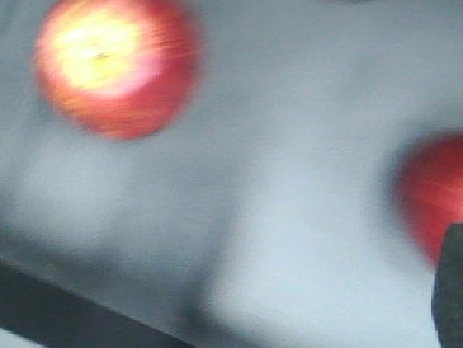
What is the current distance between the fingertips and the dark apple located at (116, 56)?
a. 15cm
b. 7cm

a

